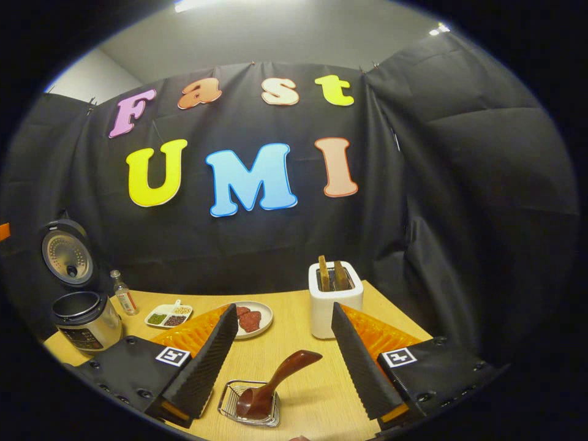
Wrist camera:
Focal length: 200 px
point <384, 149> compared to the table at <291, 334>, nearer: The table at <291, 334>
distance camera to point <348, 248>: 87 centimetres
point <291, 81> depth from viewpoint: 80 centimetres
